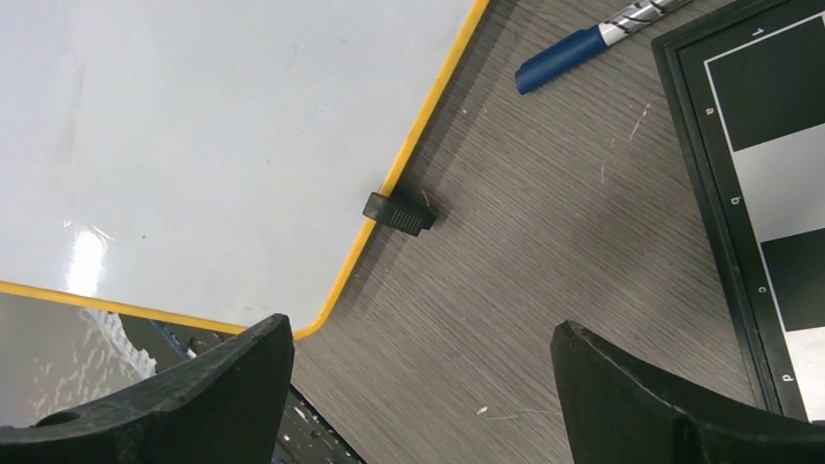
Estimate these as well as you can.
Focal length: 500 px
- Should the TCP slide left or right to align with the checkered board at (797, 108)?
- right
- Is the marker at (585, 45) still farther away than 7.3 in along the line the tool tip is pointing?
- no
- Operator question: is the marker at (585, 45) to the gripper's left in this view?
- no
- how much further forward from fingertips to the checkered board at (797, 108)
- about 0.073 m
